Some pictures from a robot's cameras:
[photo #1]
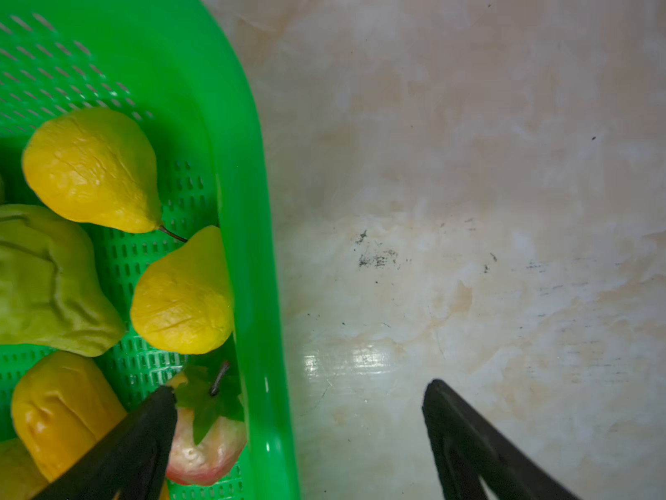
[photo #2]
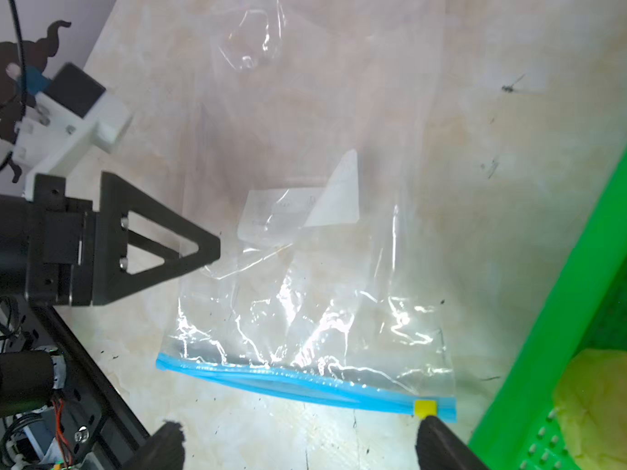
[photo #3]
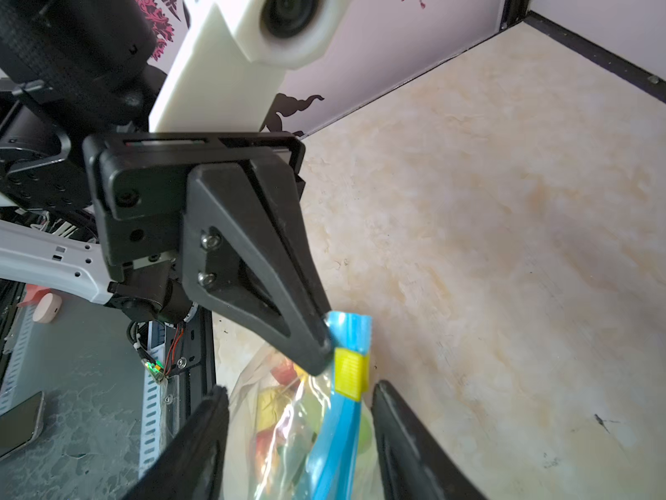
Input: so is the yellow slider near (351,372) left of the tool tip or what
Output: no
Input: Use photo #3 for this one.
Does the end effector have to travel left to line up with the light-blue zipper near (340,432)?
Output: no
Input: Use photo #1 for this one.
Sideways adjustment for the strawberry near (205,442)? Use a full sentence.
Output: The left/right gap between the gripper fingers and the strawberry near (205,442) measures 4.6 cm to the left.
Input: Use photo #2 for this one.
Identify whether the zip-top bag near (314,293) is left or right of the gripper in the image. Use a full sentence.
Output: With respect to the fingers, the zip-top bag near (314,293) is located on the right.
